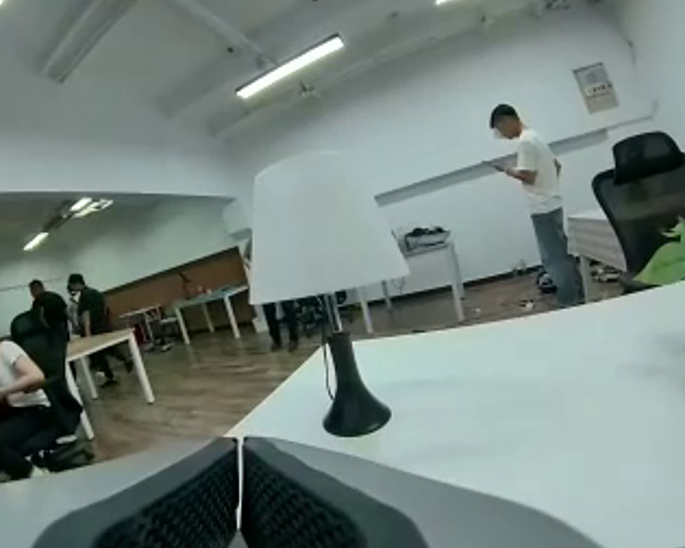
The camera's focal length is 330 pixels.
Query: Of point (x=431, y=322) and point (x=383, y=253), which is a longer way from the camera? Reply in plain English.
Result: Comparing how far point (x=431, y=322) and point (x=383, y=253) are from the camera, the farther is point (x=431, y=322).
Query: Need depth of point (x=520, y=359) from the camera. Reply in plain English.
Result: The image puts point (x=520, y=359) at a depth of 0.6 m.
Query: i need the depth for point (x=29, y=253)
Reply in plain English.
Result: The image puts point (x=29, y=253) at a depth of 3.9 m.
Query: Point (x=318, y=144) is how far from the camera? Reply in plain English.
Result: Point (x=318, y=144) appears at a camera distance of 4.5 m.
